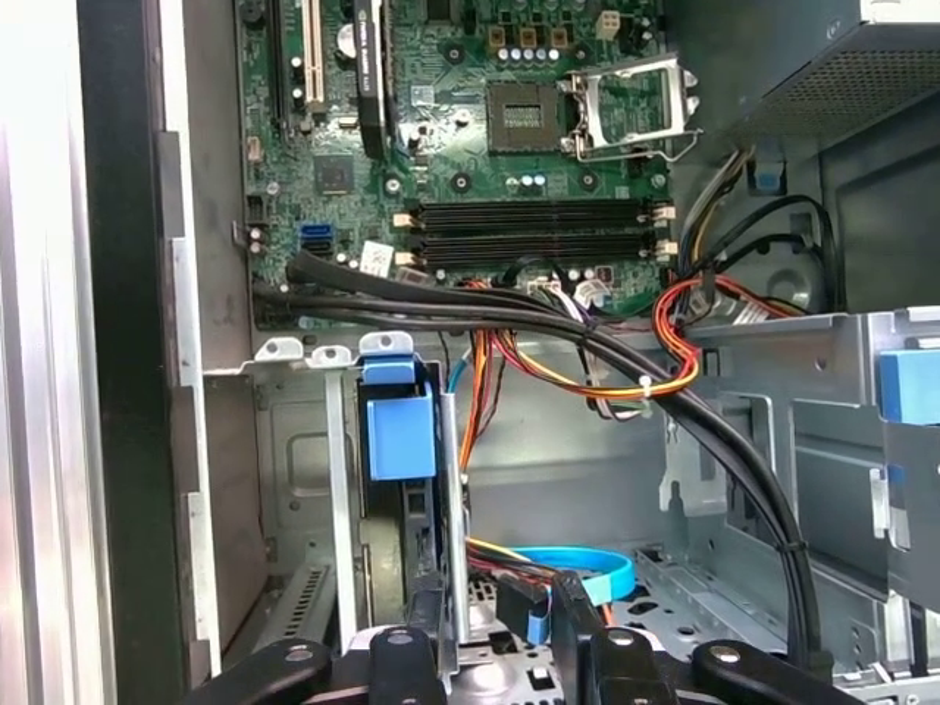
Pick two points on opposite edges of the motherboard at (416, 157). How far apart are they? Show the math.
True size ≈ 23.3 cm
Opposite edges: (244, 157), (654, 157)
Size in the image = 654 − 244 = 410 px
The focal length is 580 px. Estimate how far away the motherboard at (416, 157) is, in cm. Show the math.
Distance = focal length × true size / size in the image = 580 × 23.3 / 410 = 33.0 cm
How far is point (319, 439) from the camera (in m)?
0.34
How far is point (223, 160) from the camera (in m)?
0.29
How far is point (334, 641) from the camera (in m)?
0.25
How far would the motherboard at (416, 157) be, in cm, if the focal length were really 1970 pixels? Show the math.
Distance = focal length × true size / size in the image = 1970 × 23.3 / 410 = 112.0 cm
